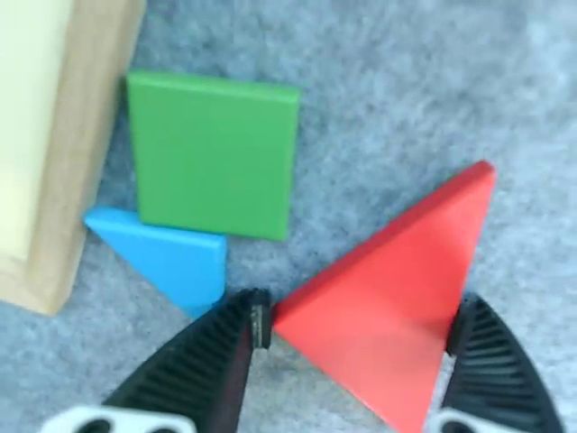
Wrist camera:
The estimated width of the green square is 3.5 cm.
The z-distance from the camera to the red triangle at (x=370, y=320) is 11.0 cm.
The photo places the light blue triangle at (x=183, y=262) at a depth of 10.3 cm.
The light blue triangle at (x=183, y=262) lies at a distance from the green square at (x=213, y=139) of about 3.4 cm.
